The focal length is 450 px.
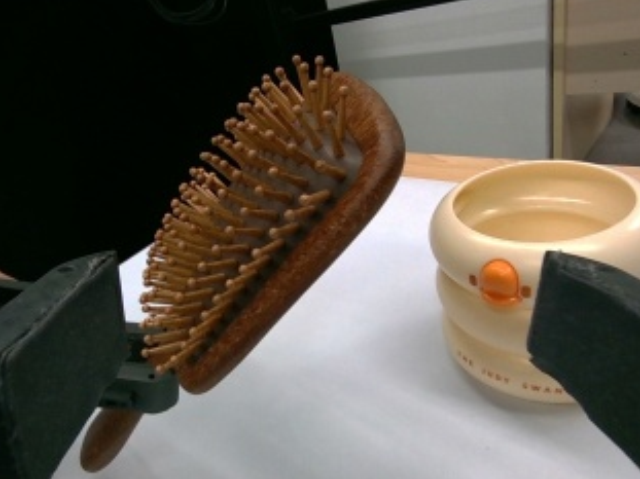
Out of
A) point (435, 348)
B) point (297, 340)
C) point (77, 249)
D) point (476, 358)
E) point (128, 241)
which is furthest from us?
point (128, 241)

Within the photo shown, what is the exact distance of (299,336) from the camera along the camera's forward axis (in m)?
0.33

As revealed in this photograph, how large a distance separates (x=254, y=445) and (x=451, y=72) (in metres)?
1.41

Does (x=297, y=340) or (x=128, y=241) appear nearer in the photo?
(x=297, y=340)

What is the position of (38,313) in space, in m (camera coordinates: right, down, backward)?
(-0.044, 0.012, -0.066)

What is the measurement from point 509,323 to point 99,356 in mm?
191

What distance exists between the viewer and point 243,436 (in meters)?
0.27

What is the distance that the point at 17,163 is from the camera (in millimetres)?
1075

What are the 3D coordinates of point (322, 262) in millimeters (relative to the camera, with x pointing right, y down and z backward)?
(0, 7, -129)

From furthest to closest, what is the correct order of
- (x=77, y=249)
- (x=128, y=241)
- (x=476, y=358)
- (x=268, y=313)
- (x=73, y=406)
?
(x=128, y=241), (x=77, y=249), (x=476, y=358), (x=268, y=313), (x=73, y=406)

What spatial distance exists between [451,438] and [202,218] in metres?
0.17

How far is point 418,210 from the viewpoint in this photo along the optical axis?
434 millimetres

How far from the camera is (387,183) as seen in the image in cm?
12.1

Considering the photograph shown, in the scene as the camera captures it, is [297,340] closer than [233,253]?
No

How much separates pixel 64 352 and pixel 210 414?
9.38 inches

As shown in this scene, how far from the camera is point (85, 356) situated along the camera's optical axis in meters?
0.07

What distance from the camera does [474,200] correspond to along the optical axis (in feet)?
0.84

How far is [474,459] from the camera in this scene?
0.23 meters

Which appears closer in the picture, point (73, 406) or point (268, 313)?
point (73, 406)

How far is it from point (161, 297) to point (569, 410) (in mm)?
210

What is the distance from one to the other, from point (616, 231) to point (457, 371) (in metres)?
0.12

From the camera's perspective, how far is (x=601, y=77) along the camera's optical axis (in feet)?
4.12

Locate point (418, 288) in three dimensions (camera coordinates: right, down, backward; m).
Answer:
(0.073, 0.037, -0.341)
